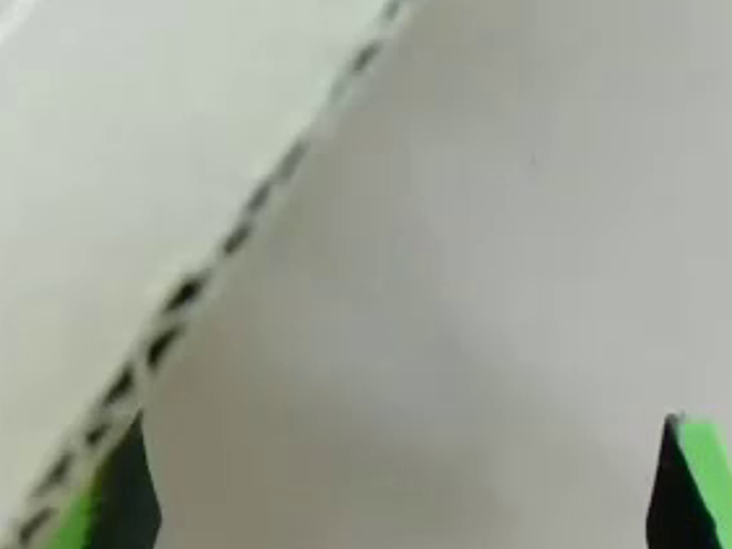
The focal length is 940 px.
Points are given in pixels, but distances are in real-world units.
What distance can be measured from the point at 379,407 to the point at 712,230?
0.114m

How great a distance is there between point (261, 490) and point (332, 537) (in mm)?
24

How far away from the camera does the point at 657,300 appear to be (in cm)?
26.8

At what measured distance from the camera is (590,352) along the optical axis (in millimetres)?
265

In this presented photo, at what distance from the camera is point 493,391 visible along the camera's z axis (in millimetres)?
261

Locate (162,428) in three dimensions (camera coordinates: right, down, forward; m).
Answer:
(-0.055, 0.043, 0.250)

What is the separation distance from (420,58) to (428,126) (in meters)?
0.020

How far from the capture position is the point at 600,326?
26.6cm

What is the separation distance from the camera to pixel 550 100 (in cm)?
26.8

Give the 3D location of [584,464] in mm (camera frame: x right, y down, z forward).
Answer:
(63, 56, 263)

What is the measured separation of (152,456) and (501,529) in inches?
3.93

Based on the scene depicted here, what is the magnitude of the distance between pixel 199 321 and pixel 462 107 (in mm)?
96

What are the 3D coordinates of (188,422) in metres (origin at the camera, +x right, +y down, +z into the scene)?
(-0.048, 0.041, 0.251)

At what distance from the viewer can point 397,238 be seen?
0.260 metres

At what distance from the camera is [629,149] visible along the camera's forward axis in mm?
270

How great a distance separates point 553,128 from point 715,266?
6.6 centimetres

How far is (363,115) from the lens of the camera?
262 mm

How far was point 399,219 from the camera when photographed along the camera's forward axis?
10.27 inches
